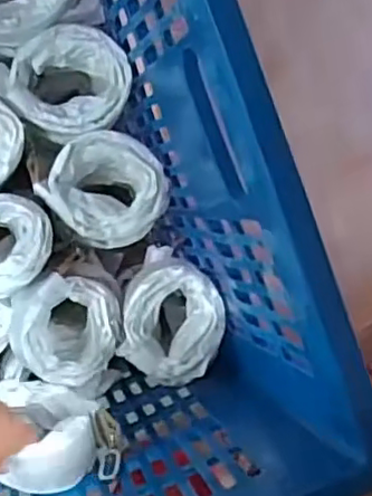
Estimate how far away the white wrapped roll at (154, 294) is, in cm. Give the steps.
Edge pixels: (168, 246), (168, 386)
Actual span ≈ 12.9 cm
Span in pixels = 386 − 246 = 140 px
Focal length ≈ 670 px
Depth = focal length × actual span ÷ span in pixels = 670 × 12.9 ÷ 140 = 61.7 cm
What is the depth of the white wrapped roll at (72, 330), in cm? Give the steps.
Edge pixels: (57, 272), (57, 384)
Actual span ≈ 10.2 cm
Span in pixels = 384 − 272 = 112 px
Depth = focal length × actual span ÷ span in pixels = 670 × 10.2 ÷ 112 = 61.0 cm
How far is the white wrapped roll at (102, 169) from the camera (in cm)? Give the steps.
Edge pixels: (65, 145), (150, 230)
Actual span ≈ 10.8 cm
Span in pixels = √((150 − 65)² + (230 − 145)²) = 120 px
Depth = focal length × actual span ÷ span in pixels = 670 × 10.8 ÷ 120 = 60.3 cm
